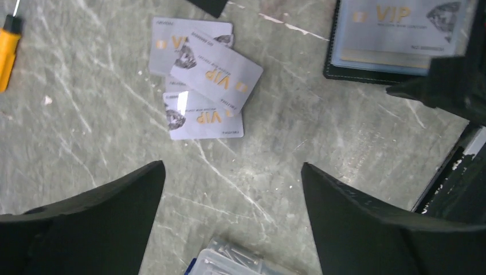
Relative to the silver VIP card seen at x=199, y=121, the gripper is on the right.
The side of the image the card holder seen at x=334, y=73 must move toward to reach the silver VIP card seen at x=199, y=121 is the left.
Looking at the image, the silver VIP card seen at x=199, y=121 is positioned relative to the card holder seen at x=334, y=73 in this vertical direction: down.
